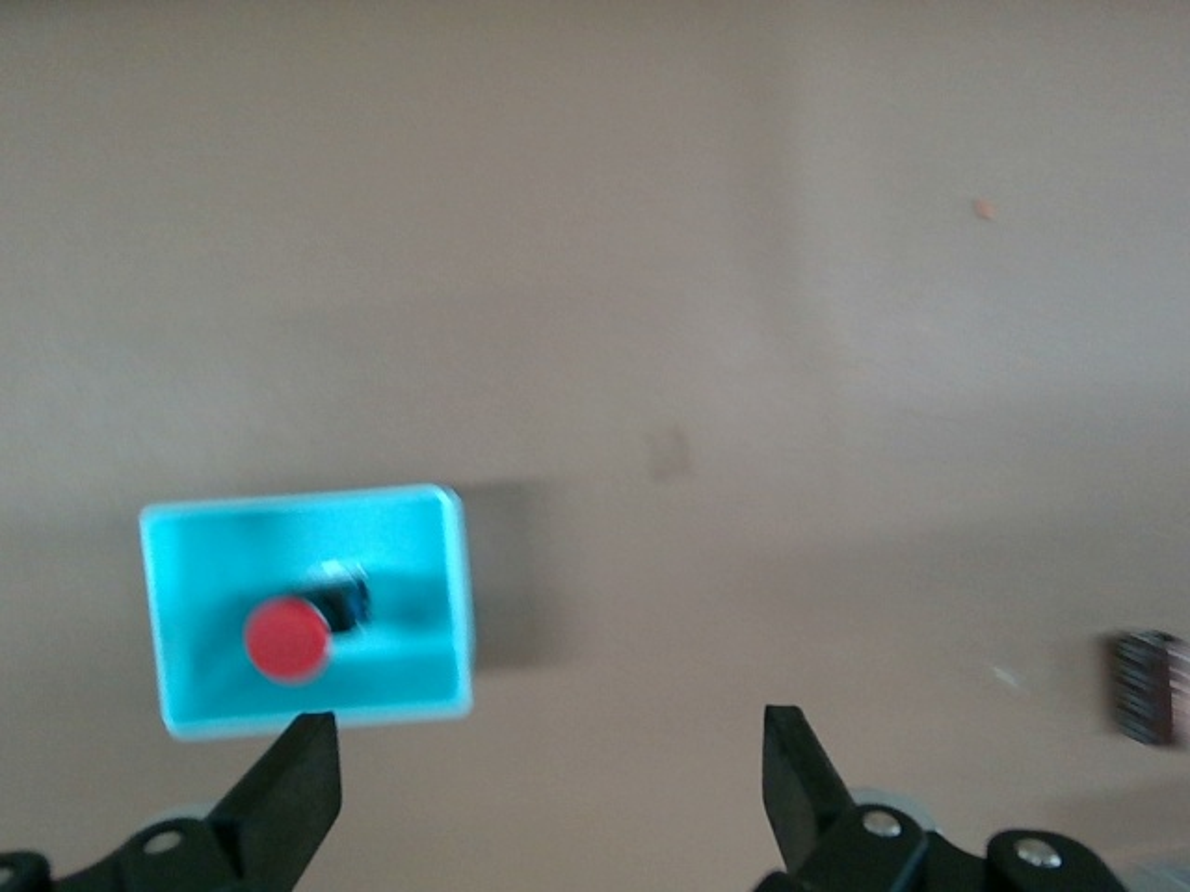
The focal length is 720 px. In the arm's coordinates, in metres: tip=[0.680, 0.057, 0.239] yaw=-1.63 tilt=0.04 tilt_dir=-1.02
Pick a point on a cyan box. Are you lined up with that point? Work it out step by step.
Cyan box: pixel (430, 560)
Going straight down, the gripper lands at: (570, 533)
Offset right in the image ≈ -0.080 m
Offset up in the image ≈ -0.014 m
Image right, in the arm's axes = (cos(yaw), sin(yaw)) = (cos(-1.63), sin(-1.63)) = (-0.059, -0.998)
Image up, in the arm's axes = (-sin(yaw), cos(yaw)) = (0.998, -0.059)
Move = offset right × image right + offset up × image up = -0.080 × (-0.059, -0.998) + (-0.014) × (0.998, -0.059) = (-0.009, 0.081) m
New position = tip + move = (0.680, 0.057) + (-0.009, 0.081) = (0.671, 0.138) m
Length of the move = √((-0.009)² + 0.081²) = 0.081 m
Lined up (within 0.02 m)? 0.081 ≥ 0.02, so no
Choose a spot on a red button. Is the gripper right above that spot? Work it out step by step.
Red button: pixel (289, 642)
Going straight down, the gripper lands at: (570, 533)
Offset right in the image ≈ -0.129 m
Offset up in the image ≈ -0.034 m
Image right, in the arm's axes = (cos(yaw), sin(yaw)) = (cos(-1.63), sin(-1.63)) = (-0.059, -0.998)
Image up, in the arm's axes = (-sin(yaw), cos(yaw)) = (0.998, -0.059)
Move = offset right × image right + offset up × image up = -0.129 × (-0.059, -0.998) + (-0.034) × (0.998, -0.059) = (-0.026, 0.131) m
New position = tip + move = (0.680, 0.057) + (-0.026, 0.131) = (0.654, 0.188) m
Length of the move = √((-0.026)² + 0.131²) = 0.134 m
Lined up (within 0.02 m)? 0.134 ≥ 0.02, so no
